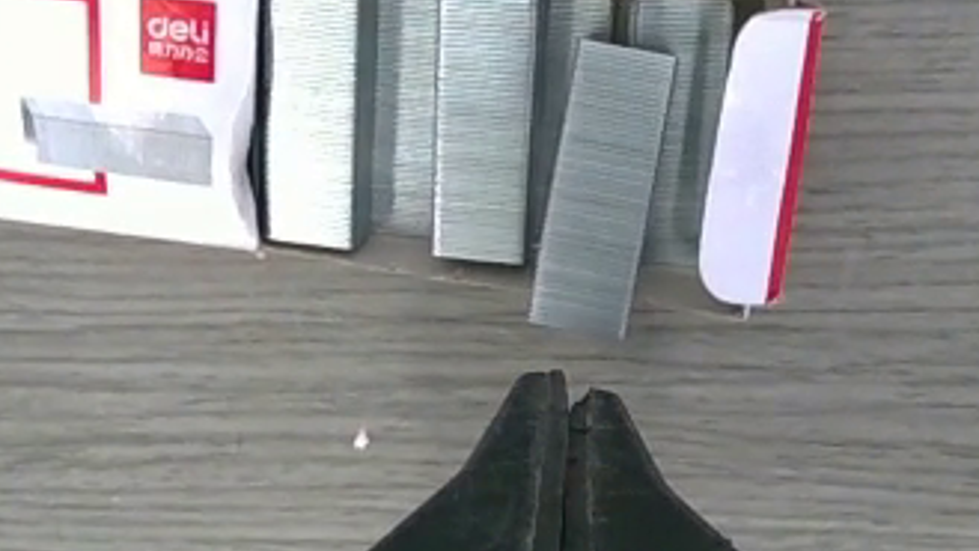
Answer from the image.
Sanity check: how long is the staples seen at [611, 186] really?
Approximately 3.8 cm.

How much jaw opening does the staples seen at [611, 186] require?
Approximately 1.3 cm.

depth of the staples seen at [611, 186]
Approximately 14.6 cm.

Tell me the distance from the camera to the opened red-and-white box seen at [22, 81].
Approximately 14.8 cm.

